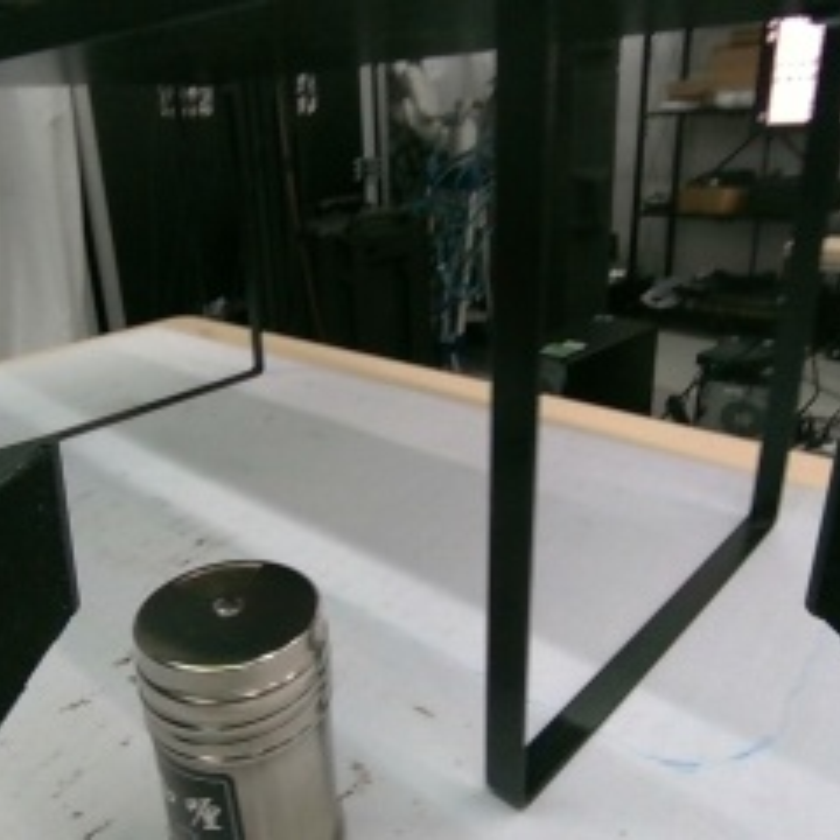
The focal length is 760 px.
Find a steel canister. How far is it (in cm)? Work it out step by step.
Pixel: (229, 624)
Edge pixels: (143, 710), (328, 696)
Apparent span = √((328 - 143)² + (710 - 696)²) = 186 px
Physical span ≈ 3.8 cm
Depth = focal length × physical span / apparent span = 760 × 3.8 / 186 = 15.5 cm
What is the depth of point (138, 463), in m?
0.430
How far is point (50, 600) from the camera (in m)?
0.084
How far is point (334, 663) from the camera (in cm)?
26.3
